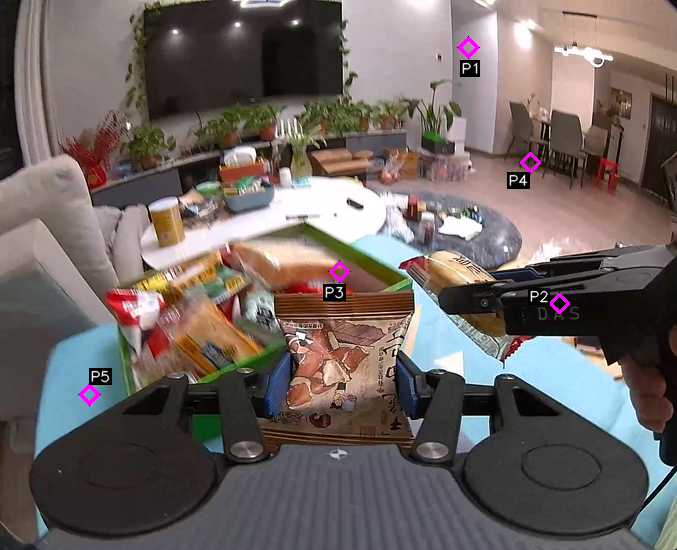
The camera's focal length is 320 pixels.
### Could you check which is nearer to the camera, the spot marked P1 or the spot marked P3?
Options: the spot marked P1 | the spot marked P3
the spot marked P3

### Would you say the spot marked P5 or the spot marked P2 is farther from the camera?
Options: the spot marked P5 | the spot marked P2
the spot marked P5

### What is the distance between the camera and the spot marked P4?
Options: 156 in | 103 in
156 in

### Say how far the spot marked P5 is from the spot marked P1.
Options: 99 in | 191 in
191 in

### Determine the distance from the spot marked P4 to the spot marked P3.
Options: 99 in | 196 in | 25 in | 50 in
196 in

